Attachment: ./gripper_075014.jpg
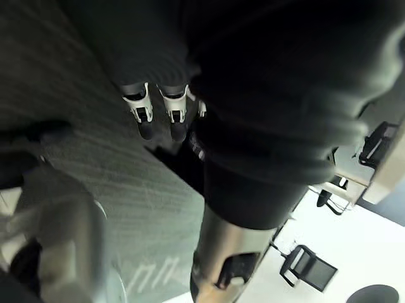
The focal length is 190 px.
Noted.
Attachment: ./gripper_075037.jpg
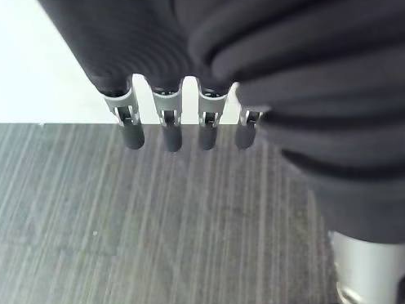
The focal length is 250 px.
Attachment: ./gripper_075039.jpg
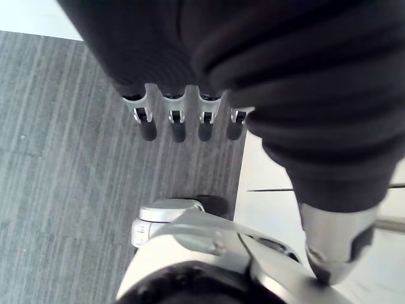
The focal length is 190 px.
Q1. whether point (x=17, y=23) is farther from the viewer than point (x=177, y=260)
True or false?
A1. true

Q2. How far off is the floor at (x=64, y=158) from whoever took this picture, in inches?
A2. 22.4 inches

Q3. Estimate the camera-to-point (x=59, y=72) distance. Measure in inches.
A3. 23.1 inches

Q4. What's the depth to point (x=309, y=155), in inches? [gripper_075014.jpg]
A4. 2.5 inches

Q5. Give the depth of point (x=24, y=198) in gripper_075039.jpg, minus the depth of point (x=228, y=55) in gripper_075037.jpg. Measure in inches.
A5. 19.1 inches

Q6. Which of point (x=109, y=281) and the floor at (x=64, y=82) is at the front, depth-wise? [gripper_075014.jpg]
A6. point (x=109, y=281)

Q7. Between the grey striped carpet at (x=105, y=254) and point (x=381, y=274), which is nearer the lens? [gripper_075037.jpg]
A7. point (x=381, y=274)

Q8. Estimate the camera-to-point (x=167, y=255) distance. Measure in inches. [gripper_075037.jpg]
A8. 22.4 inches

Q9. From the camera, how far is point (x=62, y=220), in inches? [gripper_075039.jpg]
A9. 21.9 inches

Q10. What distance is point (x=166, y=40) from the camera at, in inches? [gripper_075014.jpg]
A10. 3.0 inches

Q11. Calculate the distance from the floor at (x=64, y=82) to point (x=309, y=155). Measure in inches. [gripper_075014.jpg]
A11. 27.4 inches

